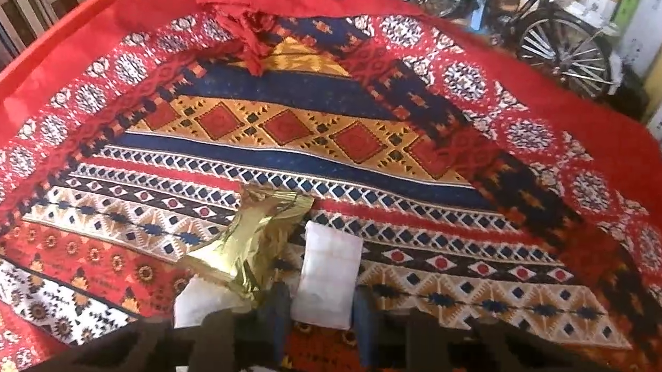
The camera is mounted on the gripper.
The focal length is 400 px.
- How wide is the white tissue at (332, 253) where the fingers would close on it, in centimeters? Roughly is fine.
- about 2 centimeters
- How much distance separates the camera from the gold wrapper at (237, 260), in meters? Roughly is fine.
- about 0.17 meters
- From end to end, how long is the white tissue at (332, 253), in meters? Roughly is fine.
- about 0.04 meters
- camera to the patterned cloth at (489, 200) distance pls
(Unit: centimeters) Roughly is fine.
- about 20 centimeters
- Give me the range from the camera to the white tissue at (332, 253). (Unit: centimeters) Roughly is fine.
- about 14 centimeters
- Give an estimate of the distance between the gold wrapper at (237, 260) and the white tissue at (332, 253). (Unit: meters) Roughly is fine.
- about 0.05 meters
